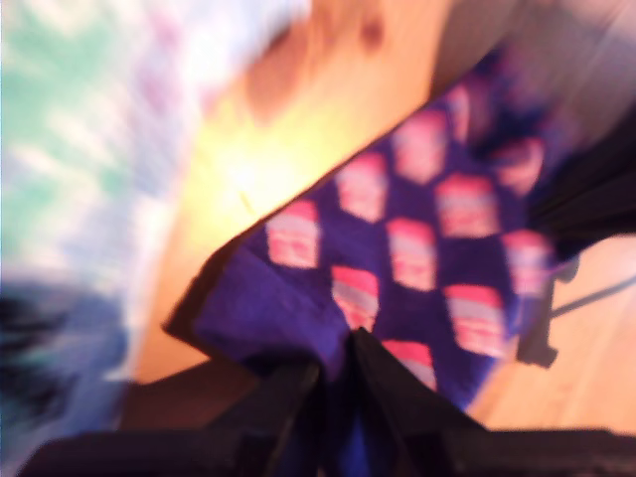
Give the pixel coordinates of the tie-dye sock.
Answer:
[71,149]

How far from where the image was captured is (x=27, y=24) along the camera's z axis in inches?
4.95

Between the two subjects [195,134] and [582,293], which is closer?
[195,134]

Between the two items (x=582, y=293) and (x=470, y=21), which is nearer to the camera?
(x=470, y=21)

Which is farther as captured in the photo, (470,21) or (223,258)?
(470,21)

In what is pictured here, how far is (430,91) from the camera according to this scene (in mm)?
179

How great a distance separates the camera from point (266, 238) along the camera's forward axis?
133mm

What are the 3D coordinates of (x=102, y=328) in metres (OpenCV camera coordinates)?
(-0.067, 0.024, 0.133)

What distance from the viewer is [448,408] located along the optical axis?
8.5cm

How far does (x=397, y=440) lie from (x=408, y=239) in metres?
0.079

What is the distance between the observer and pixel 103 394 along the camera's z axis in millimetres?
134

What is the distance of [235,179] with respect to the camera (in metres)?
0.150

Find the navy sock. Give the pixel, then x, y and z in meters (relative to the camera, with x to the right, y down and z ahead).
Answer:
(416,249), at (0.029, 0.001, 0.147)

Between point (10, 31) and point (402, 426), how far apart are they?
0.144 metres

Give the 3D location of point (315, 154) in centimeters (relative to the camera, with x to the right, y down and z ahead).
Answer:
(-0.5, -3.3, 16.1)

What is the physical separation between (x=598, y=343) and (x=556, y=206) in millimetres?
107

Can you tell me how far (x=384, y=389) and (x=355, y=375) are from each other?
0.022 m

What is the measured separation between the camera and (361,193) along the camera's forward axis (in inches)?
5.81

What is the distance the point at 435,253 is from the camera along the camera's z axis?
14.8cm
